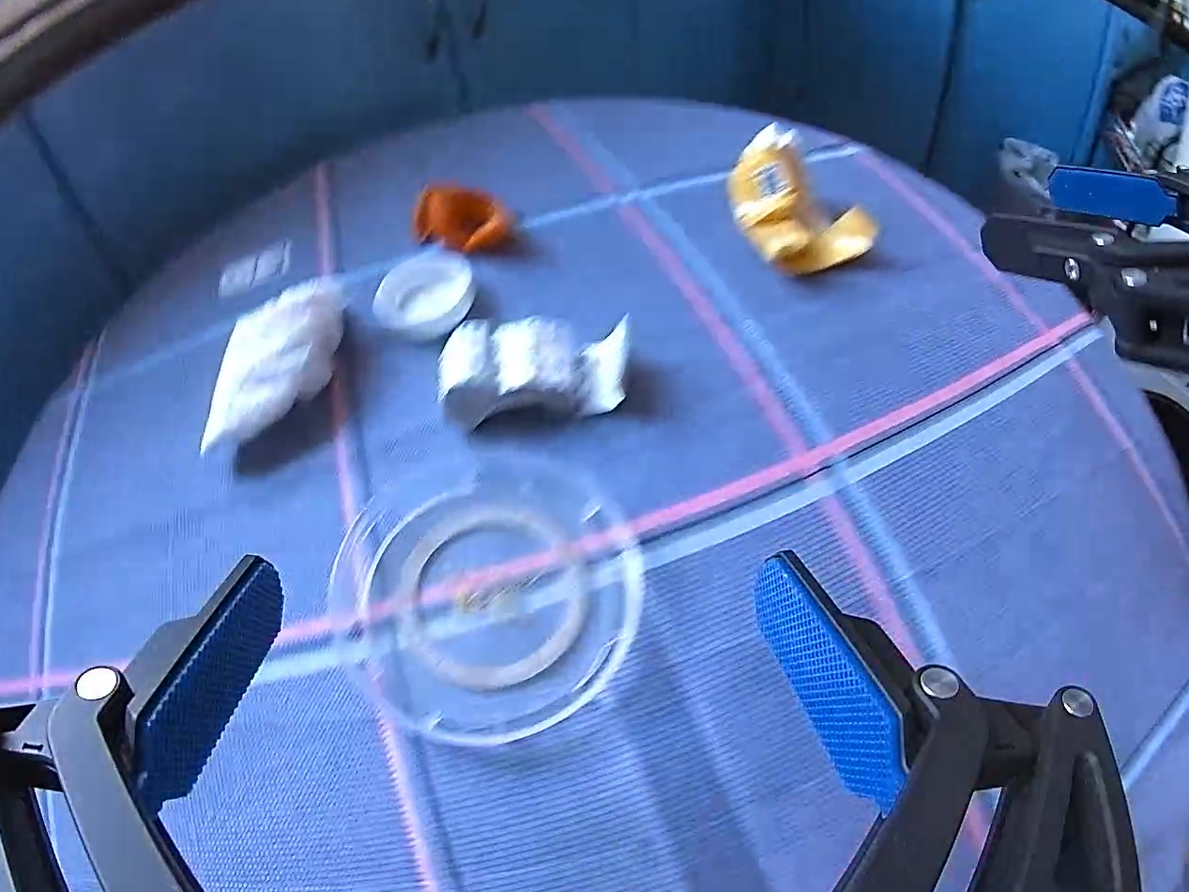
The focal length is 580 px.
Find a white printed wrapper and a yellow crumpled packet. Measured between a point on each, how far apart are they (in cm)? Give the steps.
White printed wrapper: pixel (528, 370), depth ≈ 19.1 cm
Yellow crumpled packet: pixel (786, 206), depth ≈ 22.5 cm
Difference across the image ≈ 13.9 cm
Depth difference = 22.5 − 19.1 = 3.4 cm
Straight-line distance = √(difference across the image² + depth difference²) = √(13.9² + 3.4²) = 14.3 cm
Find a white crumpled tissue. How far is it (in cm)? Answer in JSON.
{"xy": [279, 360], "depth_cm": 20.3}
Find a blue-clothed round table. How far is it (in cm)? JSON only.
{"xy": [941, 553], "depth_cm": 14.3}
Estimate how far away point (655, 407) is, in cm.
19.5
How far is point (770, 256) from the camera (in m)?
0.22
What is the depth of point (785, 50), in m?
1.13
